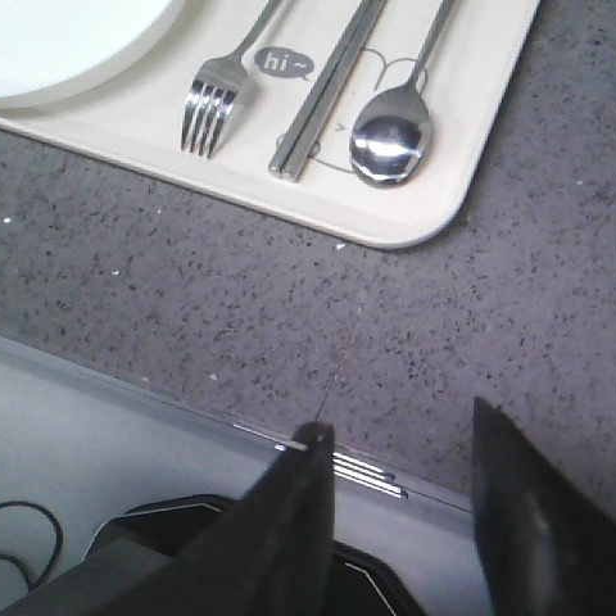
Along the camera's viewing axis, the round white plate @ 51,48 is 0.330 metres out.
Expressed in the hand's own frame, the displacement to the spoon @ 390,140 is 0.006 metres to the left, 0.034 metres up and 0.201 metres forward.
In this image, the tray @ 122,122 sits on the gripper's left.
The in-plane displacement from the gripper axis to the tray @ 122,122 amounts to 0.139 metres to the left and 0.039 metres up.
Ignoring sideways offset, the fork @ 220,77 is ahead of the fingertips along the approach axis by 0.221 metres.
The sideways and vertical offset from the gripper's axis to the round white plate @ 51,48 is 0.182 metres to the left and 0.074 metres up.
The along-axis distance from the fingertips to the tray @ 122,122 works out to 0.226 metres.
